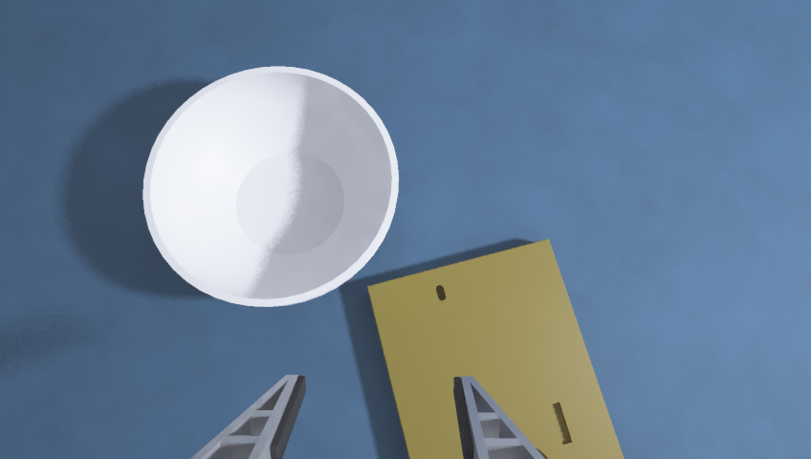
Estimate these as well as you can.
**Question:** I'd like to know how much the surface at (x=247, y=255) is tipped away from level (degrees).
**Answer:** About 34°.

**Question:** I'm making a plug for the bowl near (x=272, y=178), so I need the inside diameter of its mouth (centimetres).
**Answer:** About 14.7 centimetres.

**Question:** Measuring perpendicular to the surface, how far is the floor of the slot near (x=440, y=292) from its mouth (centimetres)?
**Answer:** About 0.7 centimetres.

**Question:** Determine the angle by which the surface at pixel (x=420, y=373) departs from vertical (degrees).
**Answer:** About 90°.

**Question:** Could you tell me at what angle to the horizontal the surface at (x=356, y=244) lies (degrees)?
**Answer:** About 46°.

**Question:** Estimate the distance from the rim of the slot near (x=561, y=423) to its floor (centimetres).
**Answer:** About 0.3 centimetres.

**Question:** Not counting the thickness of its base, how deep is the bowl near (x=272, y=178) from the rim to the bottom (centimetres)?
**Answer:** About 5.0 centimetres.

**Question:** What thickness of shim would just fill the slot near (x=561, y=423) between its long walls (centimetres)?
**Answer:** About 0.6 centimetres.

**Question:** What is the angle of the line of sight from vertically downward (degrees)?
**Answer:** About 13°.

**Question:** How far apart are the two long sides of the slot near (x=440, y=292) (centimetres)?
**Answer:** About 0.5 centimetres.

